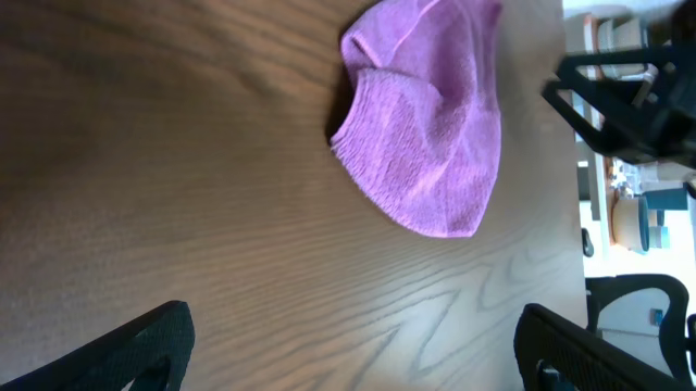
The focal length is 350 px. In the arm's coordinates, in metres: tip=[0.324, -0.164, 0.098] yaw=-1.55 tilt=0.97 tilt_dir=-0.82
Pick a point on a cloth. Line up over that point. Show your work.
Cloth: at (417, 139)
Going straight down, the gripper lands at: (179, 283)
Offset right in the image: about 0.176 m
Offset up in the image: about 0.105 m
Image right, in the arm's axes = (cos(yaw), sin(yaw)) = (cos(-1.55), sin(-1.55)) = (0.021, -1.000)
Image up, in the arm's axes = (-sin(yaw), cos(yaw)) = (1.000, 0.021)
Move = offset right * image right + offset up * image up = 0.176 * (0.021, -1.000) + 0.105 * (1.000, 0.021) = (0.109, -0.174) m
Goal = tip + move = (0.324, -0.164) + (0.109, -0.174) = (0.433, -0.338) m
Length of the move = sqrt(0.109^2 + (-0.174)^2) = 0.205 m
Lined up before moving (within 0.02 m)? 0.205 >= 0.02, so no
